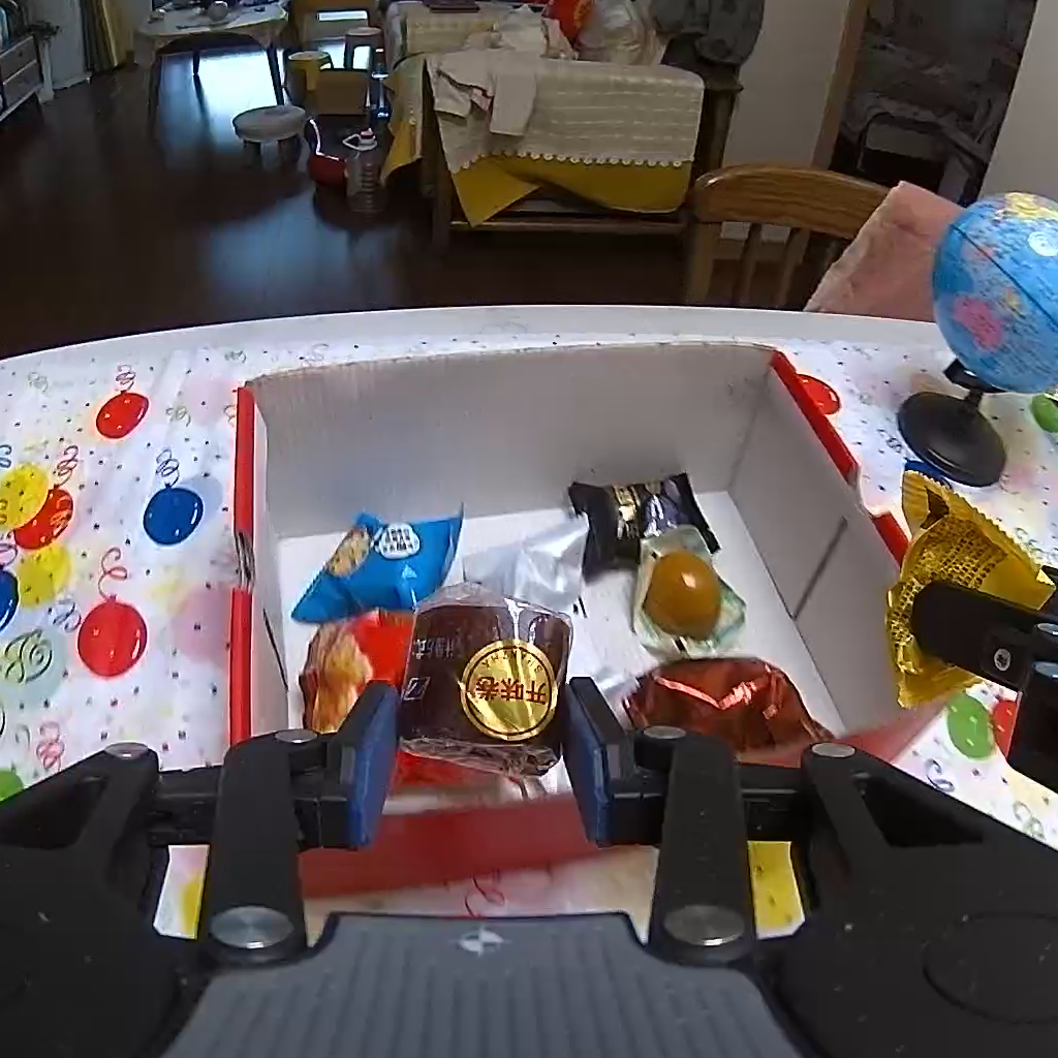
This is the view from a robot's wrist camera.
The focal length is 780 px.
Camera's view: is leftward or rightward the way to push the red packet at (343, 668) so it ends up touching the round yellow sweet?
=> rightward
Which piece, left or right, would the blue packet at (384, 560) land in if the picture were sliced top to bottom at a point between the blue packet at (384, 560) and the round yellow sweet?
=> left
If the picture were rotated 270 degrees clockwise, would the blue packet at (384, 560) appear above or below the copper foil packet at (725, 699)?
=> below
